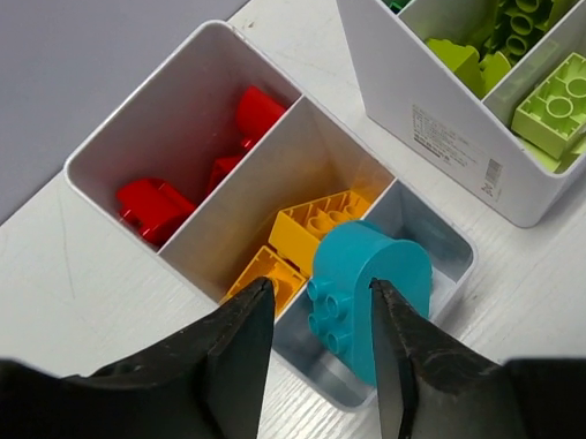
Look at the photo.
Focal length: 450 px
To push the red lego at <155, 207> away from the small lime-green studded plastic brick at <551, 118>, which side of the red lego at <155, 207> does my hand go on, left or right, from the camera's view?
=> Right
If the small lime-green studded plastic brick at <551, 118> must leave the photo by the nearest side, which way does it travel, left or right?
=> Right
